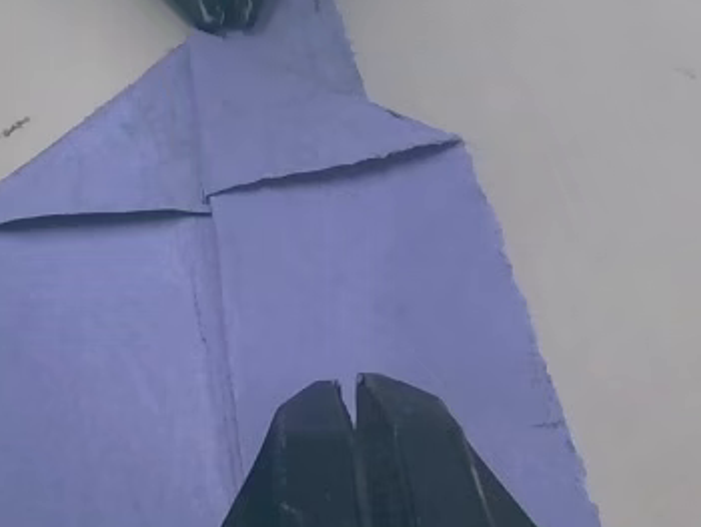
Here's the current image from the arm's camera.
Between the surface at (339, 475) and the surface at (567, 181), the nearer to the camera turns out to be the surface at (339, 475).
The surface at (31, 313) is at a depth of 10.8 cm.
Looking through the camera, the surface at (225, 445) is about 10.0 cm away.
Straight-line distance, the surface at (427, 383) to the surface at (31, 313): 5.6 cm.
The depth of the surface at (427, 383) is 10.7 cm.
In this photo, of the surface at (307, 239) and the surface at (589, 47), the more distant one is the surface at (589, 47).
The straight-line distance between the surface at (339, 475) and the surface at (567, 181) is 8.0 cm.
